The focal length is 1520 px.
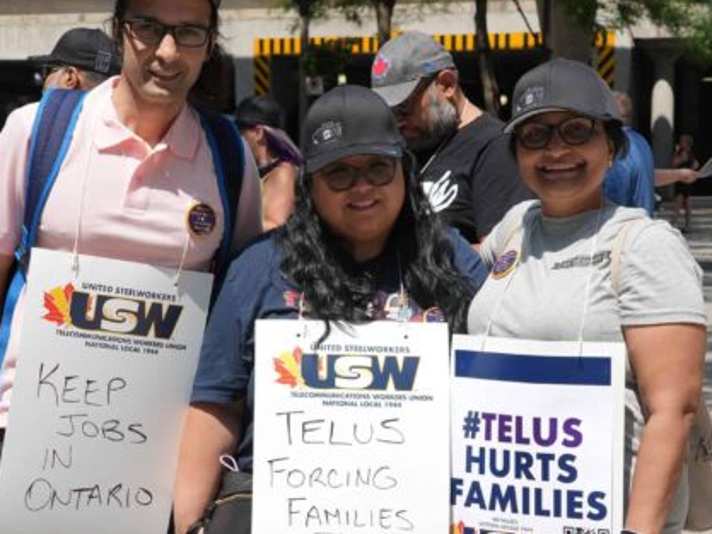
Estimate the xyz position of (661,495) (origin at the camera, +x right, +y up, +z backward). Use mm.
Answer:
(572, -428, -2836)

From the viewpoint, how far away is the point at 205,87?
362cm

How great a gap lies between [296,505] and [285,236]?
1.81 feet

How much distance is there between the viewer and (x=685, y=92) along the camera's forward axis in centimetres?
4502

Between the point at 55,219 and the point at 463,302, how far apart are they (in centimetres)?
90

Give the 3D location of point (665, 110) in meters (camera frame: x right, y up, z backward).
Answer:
(7.69, 3.91, -37.76)

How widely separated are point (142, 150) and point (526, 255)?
88 cm

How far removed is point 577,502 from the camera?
9.52 ft

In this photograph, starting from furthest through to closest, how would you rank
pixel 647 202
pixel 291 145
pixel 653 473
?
pixel 647 202
pixel 291 145
pixel 653 473

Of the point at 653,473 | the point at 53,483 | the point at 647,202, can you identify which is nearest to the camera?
the point at 653,473

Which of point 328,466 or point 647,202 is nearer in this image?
point 328,466

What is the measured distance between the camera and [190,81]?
130 inches

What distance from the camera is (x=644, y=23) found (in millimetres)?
34767

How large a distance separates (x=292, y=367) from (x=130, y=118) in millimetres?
727

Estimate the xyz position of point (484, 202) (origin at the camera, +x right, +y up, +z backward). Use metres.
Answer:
(0.35, 0.18, -4.18)

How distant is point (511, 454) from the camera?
2920 mm

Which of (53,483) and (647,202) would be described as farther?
(647,202)

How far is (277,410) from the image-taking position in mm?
3029

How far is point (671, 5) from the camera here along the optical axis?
21.5 m

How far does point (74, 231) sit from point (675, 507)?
4.56 ft

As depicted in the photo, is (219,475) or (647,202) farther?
(647,202)

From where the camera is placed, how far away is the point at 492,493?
2946 millimetres

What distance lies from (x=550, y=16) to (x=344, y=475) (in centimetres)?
2192
